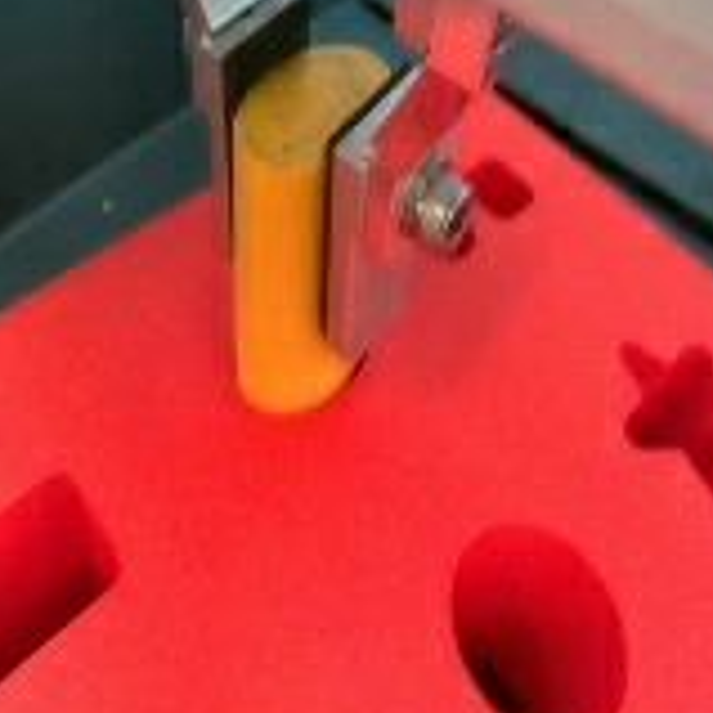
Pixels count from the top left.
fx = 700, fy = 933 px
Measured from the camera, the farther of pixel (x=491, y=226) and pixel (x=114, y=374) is pixel (x=491, y=226).
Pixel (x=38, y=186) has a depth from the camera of twenty-four centimetres.
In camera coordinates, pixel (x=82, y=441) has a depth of fourteen centimetres.
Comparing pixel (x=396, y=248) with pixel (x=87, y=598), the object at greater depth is pixel (x=87, y=598).
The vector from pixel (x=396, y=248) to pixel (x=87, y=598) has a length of ten centimetres.
